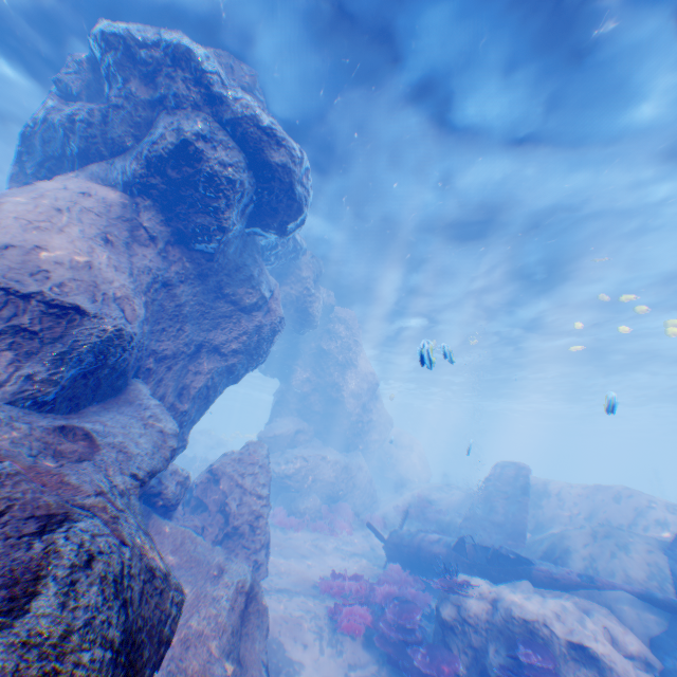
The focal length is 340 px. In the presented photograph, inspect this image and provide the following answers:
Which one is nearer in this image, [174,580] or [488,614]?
[174,580]

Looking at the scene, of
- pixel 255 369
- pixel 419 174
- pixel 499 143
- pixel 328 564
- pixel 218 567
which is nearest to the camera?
pixel 218 567

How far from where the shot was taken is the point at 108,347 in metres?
5.03

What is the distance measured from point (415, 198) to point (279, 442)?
15.3m

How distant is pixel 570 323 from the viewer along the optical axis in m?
21.6

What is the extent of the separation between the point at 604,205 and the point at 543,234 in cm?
216

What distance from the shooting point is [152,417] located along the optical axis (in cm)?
585

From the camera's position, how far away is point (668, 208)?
472 inches

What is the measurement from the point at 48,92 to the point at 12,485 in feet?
43.5

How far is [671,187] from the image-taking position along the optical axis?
11.1 meters

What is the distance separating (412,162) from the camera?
36.9ft

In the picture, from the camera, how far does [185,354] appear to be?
27.7 ft

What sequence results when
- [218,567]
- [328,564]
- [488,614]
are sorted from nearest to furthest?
[218,567]
[488,614]
[328,564]

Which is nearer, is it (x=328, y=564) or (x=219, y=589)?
(x=219, y=589)

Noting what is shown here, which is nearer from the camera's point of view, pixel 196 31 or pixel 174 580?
pixel 174 580

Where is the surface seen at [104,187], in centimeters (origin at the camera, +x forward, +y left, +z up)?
(699, 484, 311)

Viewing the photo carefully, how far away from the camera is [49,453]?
11.8 feet

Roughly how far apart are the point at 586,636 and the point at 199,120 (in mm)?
13061

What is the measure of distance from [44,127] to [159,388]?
634cm

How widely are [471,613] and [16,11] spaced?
18.0 meters

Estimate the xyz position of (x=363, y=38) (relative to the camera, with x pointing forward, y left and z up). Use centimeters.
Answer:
(805, -59, 714)

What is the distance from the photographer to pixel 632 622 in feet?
24.7

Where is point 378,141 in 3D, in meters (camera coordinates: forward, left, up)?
(10.62, -1.25, 6.19)
